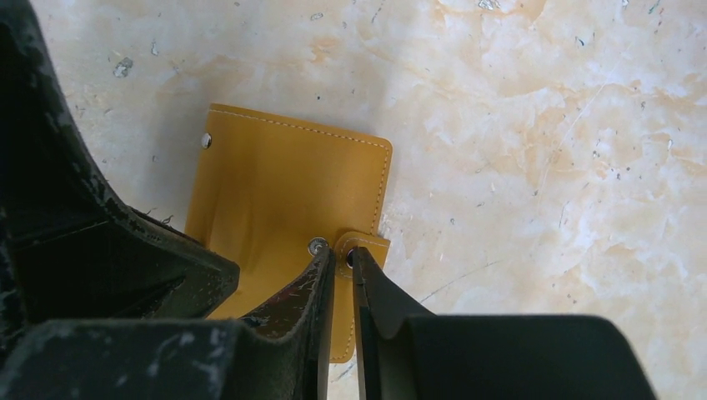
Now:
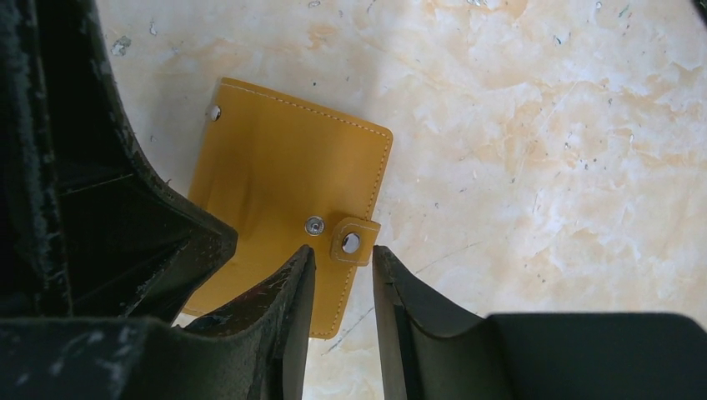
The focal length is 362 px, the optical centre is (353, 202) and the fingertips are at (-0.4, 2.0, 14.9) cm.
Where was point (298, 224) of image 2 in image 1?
[301, 247]
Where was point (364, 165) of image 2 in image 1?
[369, 181]
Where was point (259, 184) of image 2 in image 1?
[262, 207]
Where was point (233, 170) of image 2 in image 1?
[232, 193]
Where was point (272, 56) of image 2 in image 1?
[274, 71]
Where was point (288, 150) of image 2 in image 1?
[287, 169]
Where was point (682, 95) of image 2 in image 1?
out of view
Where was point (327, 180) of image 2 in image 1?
[328, 199]
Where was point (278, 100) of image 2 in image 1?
[268, 121]
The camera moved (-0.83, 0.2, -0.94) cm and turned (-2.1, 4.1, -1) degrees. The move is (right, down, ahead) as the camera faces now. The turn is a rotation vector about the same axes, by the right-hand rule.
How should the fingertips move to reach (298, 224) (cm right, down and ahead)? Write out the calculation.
Same point in image 1: (301, 247)
Lens distortion: small
With the camera's turn undone = (301, 247) rotated by (2.1, -4.1, 1) degrees = (274, 233)
Shift in x = 274 - 298 = -24 px
Pixels from centre = 274 - 353 = -79 px
Depth = (focal length * move right - pixels from centre * move ahead) / shift = (362 * (-0.83) - (-79) * (-0.94)) / (-24) = (-300.46 - 74.26) / (-24) = -374.72 / (-24) = 15.6 cm
Right of the camera = (x - centre x) * depth / focal length = (298 - 353) * 15.6 / 362 = -2.4 cm
Down from the camera = (y - centre y) * depth / focal length = (224 - 202) * 15.6 / 362 = 0.9 cm
From the fingertips = (right, down, depth) - fingertips = (-2.4, 0.9, 15.6) - (-0.4, 2.0, 14.9) = (-2.0, -1.1, 0.7) cm
Would closing now pinch that exact spot? maybe
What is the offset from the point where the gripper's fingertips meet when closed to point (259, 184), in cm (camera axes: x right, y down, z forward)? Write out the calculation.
Same point in image 1: (262, 207)
Lens distortion: small
With the camera's turn undone = (262, 207) rotated by (2.1, -4.1, 1) degrees = (234, 192)
Shift in x = 234 - 259 = -25 px
Pixels from centre = 234 - 353 = -119 px
Depth = (focal length * move right - pixels from centre * move ahead) / shift = (362 * (-0.83) - (-119) * (-0.94)) / (-25) = (-300.46 - 111.86) / (-25) = -412.32 / (-25) = 16.5 cm
Right of the camera = (x - centre x) * depth / focal length = (259 - 353) * 16.5 / 362 = -4.3 cm
Down from the camera = (y - centre y) * depth / focal length = (184 - 202) * 16.5 / 362 = -0.8 cm
From the fingertips = (right, down, depth) - fingertips = (-4.3, -0.8, 16.5) - (-0.4, 2.0, 14.9) = (-3.9, -2.8, 1.6) cm
Would closing now pinch that exact spot? no
